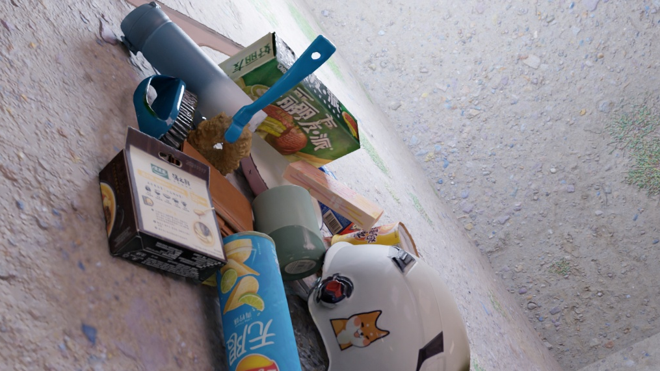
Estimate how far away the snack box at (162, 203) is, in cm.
59.2
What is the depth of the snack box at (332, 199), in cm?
92.6
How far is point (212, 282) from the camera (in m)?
0.691
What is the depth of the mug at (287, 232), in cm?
80.1
